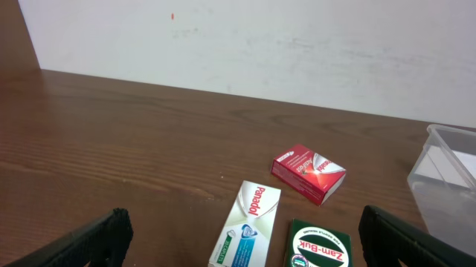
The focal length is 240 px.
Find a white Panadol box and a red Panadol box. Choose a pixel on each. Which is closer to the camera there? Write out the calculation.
White Panadol box: pixel (240, 251), depth ≈ 23.1 cm
Red Panadol box: pixel (305, 170), depth ≈ 34.3 cm
Compare the depths: 23.1 < 34.3
Closer to the camera: white Panadol box
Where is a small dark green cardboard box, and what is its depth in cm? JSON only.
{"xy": [320, 248], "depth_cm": 24.5}
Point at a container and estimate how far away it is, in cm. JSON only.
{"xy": [442, 182], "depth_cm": 29.9}
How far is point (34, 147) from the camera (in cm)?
36.6
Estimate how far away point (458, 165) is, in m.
0.271
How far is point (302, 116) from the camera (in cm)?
55.7
